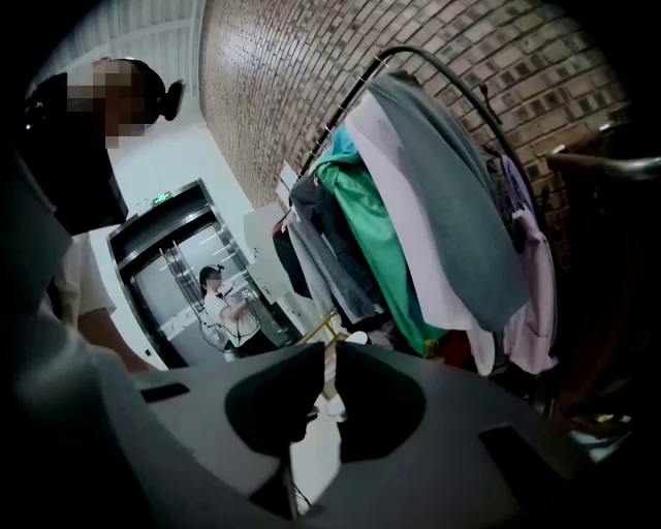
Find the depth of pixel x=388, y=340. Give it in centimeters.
Roughly 86 centimeters.
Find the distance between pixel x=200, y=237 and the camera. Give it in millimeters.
It's about 2288 millimeters away.
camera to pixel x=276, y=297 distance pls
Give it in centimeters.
That's 148 centimeters.
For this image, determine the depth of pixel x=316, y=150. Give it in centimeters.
58 centimeters, roughly.
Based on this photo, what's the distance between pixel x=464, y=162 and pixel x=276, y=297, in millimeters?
About 1587 millimeters.
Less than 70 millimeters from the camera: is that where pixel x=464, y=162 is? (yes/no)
no
